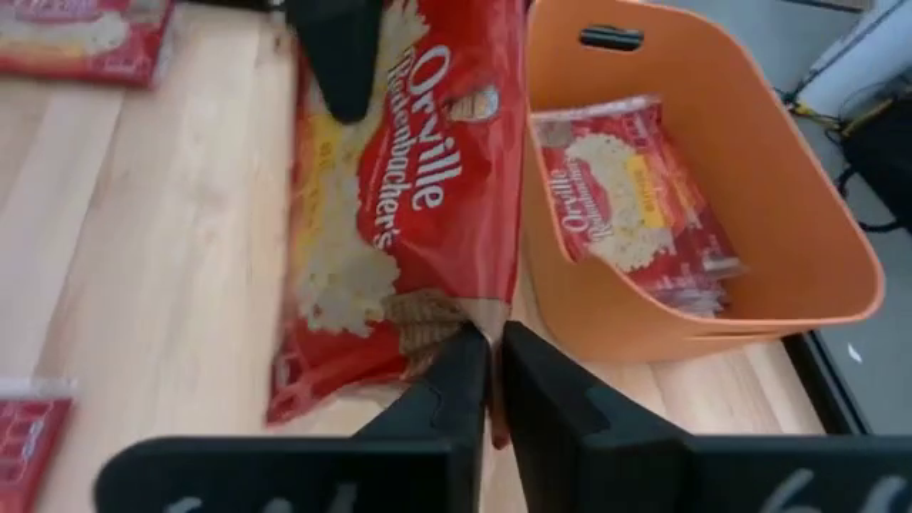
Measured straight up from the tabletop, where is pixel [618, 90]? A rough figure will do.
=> Approx. 0.05 meters.
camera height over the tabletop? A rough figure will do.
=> Approx. 0.29 meters.
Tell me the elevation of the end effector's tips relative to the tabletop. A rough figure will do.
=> Approx. 0.20 meters.
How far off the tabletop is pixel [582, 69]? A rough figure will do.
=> Approx. 0.06 meters.
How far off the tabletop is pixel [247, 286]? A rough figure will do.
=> Approx. 0.00 meters.
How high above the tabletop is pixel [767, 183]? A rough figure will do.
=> Approx. 0.09 meters.
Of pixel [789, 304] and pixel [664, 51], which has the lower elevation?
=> Pixel [789, 304].
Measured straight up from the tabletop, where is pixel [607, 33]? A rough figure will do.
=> Approx. 0.10 meters.
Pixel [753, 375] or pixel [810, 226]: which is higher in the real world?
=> Pixel [810, 226].
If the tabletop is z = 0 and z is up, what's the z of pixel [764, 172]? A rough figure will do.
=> Approx. 0.09 meters.
